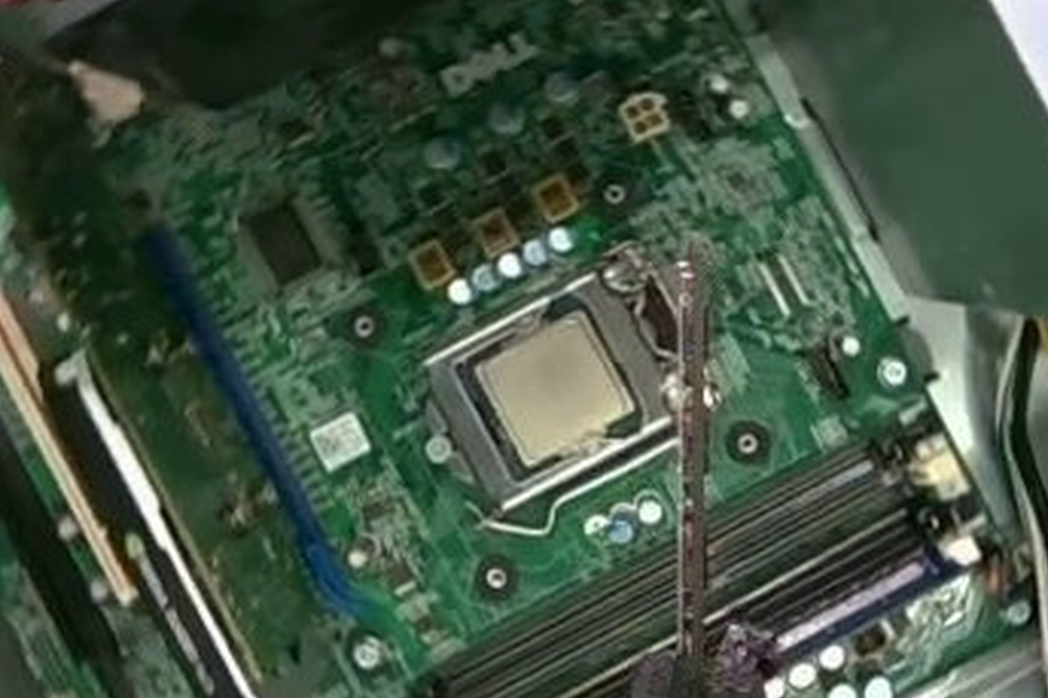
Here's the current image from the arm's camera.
The processor socket at pixel (549, 400) width?
approx. 0.057 m
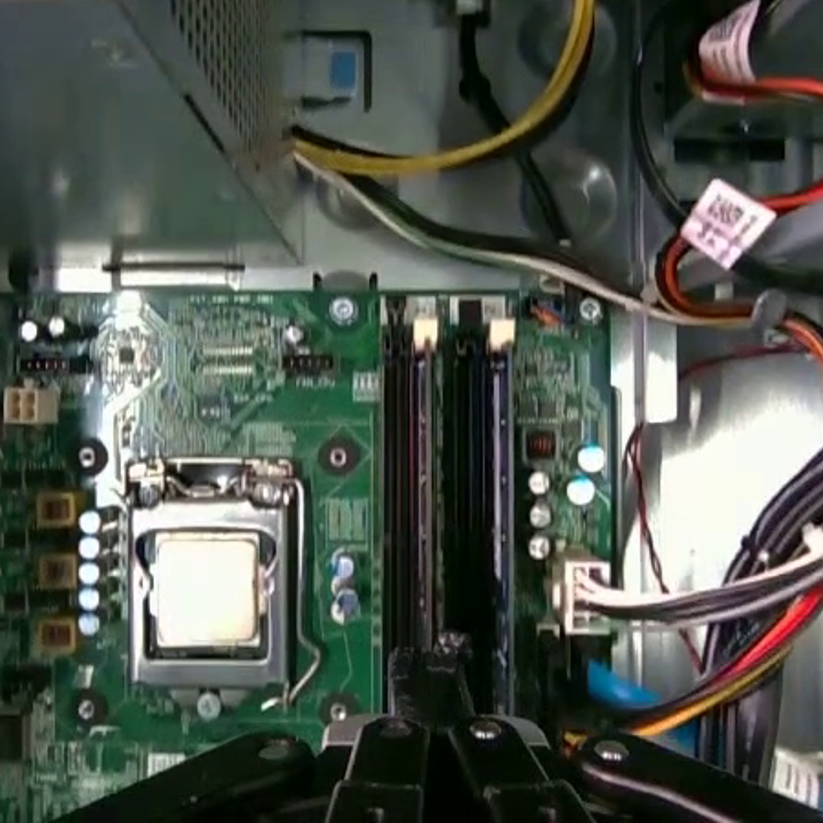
The CPU socket at pixel (214, 525) width?
approx. 0.046 m
